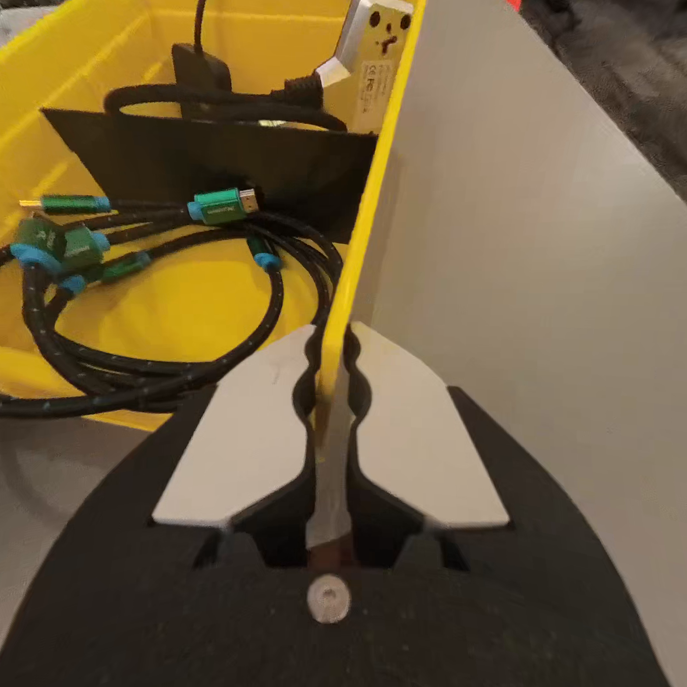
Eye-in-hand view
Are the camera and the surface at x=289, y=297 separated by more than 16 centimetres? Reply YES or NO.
YES
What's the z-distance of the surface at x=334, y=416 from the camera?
~18.7 centimetres
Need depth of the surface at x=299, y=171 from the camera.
~20.3 centimetres
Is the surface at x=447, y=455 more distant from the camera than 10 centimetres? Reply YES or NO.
NO
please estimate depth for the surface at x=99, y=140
~20.8 centimetres
